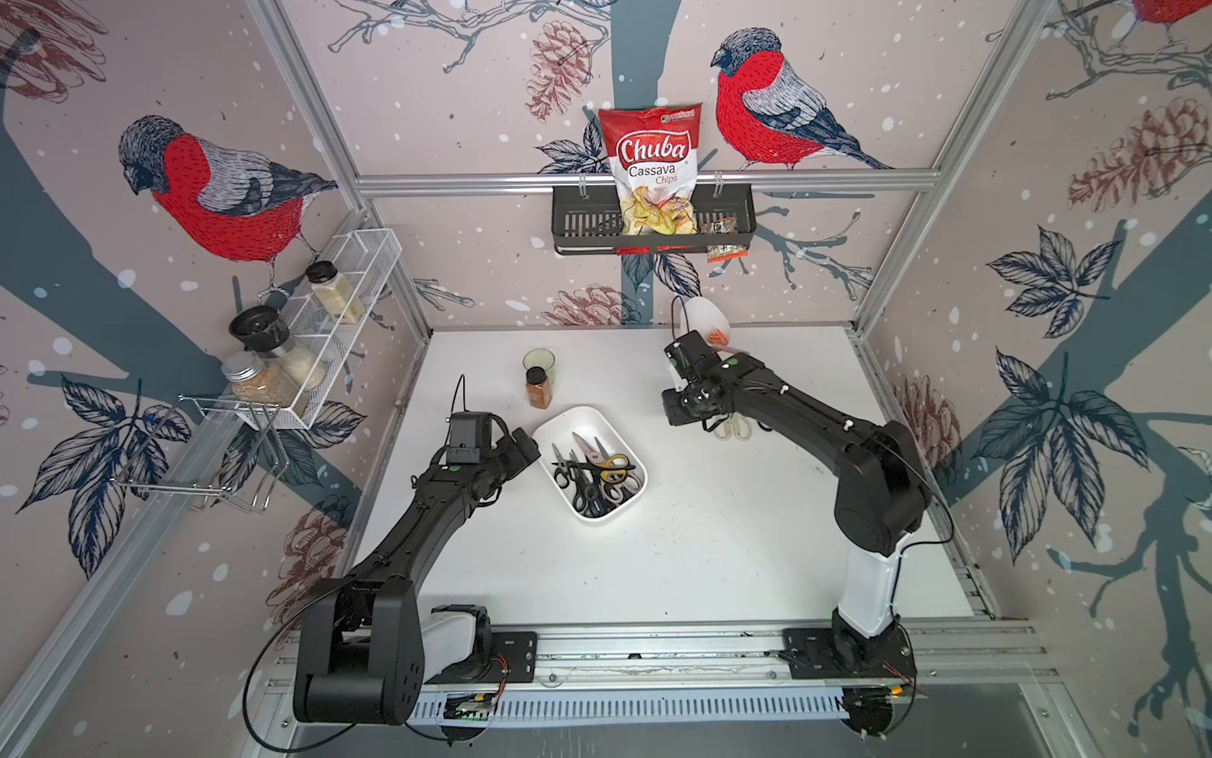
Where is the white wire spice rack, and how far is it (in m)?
(324, 324), 0.806 m
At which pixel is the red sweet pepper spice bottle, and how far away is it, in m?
(539, 387), 1.017 m
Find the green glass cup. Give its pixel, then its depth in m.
(536, 357), 1.097 m
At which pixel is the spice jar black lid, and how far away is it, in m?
(332, 288), 0.744 m
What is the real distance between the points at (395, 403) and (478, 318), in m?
0.303
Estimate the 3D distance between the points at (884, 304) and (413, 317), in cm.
122.6
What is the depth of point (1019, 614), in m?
0.803
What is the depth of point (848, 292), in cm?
122.6
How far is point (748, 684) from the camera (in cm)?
72.9
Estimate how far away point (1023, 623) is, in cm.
78.3
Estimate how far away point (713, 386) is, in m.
0.658
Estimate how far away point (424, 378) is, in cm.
115.8
